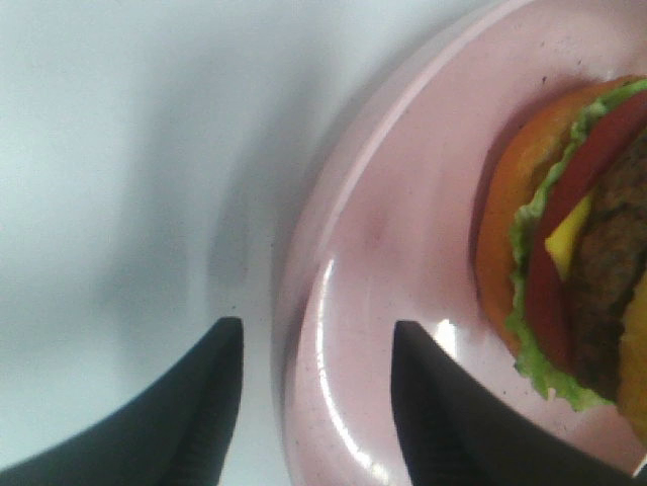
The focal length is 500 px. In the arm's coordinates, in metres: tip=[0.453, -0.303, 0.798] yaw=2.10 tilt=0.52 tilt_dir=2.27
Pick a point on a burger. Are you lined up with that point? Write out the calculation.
Burger: pixel (562, 240)
Where the gripper would land: (268, 305)
Offset right in the picture ≈ 0.071 m
Offset up in the picture ≈ 0.020 m
Picture right, in the arm's axes = (cos(yaw), sin(yaw)) = (cos(2.10), sin(2.10)) = (-0.505, 0.863)
Picture up, in the arm's axes = (-sin(yaw), cos(yaw)) = (-0.863, -0.505)
Move = offset right × picture right + offset up × picture up = 0.071 × (-0.505, 0.863) + 0.020 × (-0.863, -0.505) = (-0.053, 0.051) m
New position = tip + move = (0.453, -0.303) + (-0.053, 0.051) = (0.400, -0.252) m
Length of the move = √((-0.053)² + 0.051²) = 0.074 m
Lined up (within 0.02 m)? 0.074 ≥ 0.02, so no
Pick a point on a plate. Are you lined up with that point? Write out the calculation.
Plate: pixel (382, 243)
Where the gripper would land: (268, 305)
Offset right in the picture ≈ 0.036 m
Offset up in the picture ≈ 0.015 m
Picture right, in the arm's axes = (cos(yaw), sin(yaw)) = (cos(2.10), sin(2.10)) = (-0.505, 0.863)
Picture up, in the arm's axes = (-sin(yaw), cos(yaw)) = (-0.863, -0.505)
Move = offset right × picture right + offset up × picture up = 0.036 × (-0.505, 0.863) + 0.015 × (-0.863, -0.505) = (-0.031, 0.023) m
New position = tip + move = (0.453, -0.303) + (-0.031, 0.023) = (0.422, -0.280) m
Length of the move = √((-0.031)² + 0.023²) = 0.039 m
Lined up (within 0.02 m)? 0.039 ≥ 0.02, so no
